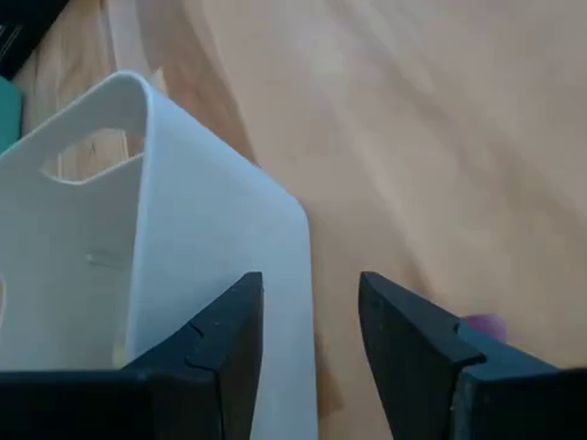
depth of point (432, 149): 5 inches
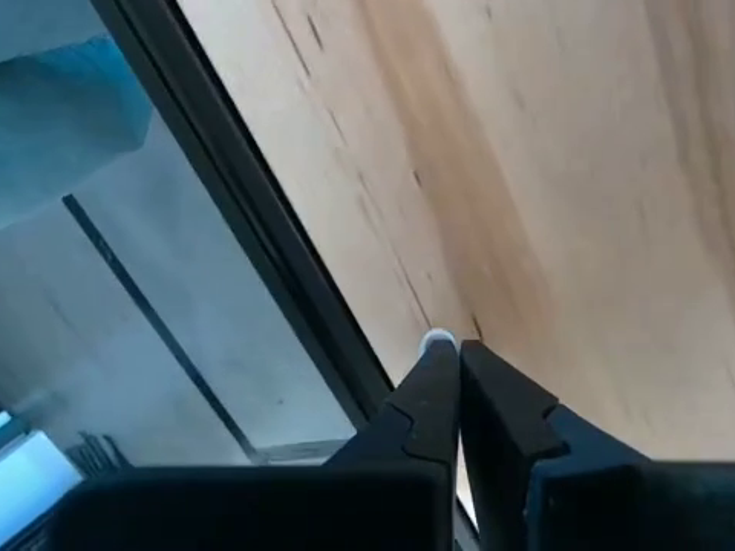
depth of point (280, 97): 4 inches
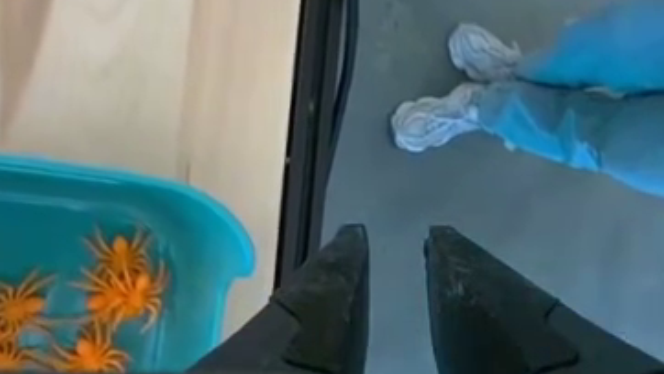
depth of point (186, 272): 10 inches
